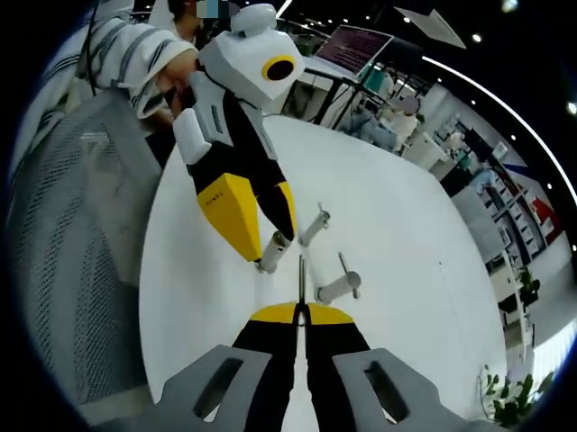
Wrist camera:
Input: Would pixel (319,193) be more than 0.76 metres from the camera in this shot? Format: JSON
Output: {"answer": false}
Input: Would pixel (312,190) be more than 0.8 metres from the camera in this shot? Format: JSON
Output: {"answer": false}
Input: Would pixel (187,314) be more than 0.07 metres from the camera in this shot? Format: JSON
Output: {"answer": true}
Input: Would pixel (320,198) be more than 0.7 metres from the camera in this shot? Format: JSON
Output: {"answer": false}
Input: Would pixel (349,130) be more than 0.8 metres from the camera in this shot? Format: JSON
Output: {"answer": true}
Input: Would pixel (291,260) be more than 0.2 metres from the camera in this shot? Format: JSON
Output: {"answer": true}
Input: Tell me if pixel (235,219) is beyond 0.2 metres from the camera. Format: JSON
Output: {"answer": false}
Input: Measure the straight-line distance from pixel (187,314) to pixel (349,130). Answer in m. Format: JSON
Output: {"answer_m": 2.236}
